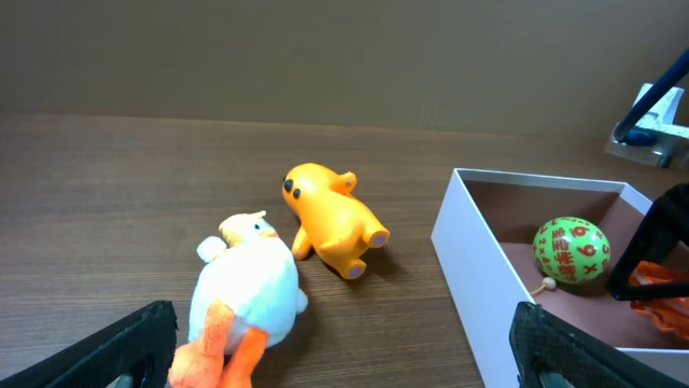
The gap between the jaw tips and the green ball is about 31.3 cm.
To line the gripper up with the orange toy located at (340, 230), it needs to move 0.4 cm left.
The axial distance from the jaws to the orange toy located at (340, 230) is 19.1 cm.
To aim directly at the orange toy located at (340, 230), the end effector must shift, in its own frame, down.
